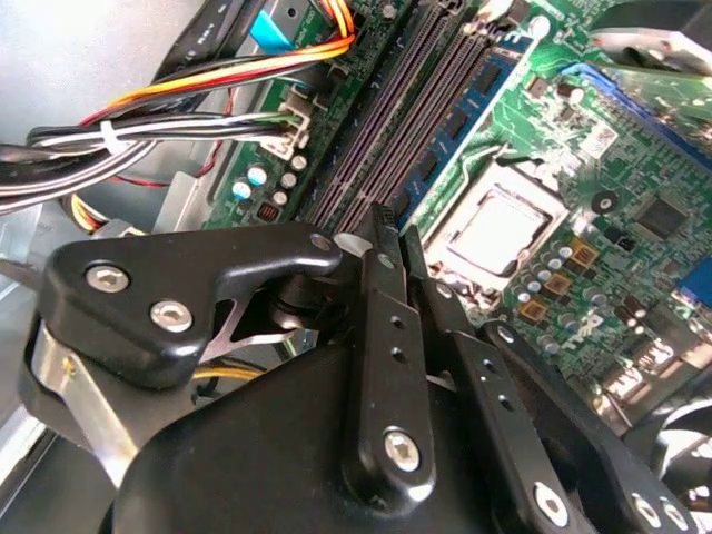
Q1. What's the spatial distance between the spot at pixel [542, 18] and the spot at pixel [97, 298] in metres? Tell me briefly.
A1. It's about 0.177 m.

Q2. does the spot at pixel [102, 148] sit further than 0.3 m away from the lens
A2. no

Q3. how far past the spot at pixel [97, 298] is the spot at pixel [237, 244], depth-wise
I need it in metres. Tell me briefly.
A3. Roughly 0.030 m.

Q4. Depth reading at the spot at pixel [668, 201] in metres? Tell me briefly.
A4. The spot at pixel [668, 201] sits about 0.203 m away.

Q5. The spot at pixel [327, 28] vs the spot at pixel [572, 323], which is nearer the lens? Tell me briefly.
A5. The spot at pixel [327, 28] is nearer the lens.

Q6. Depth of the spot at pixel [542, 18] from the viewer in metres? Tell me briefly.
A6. About 0.165 m from the camera.

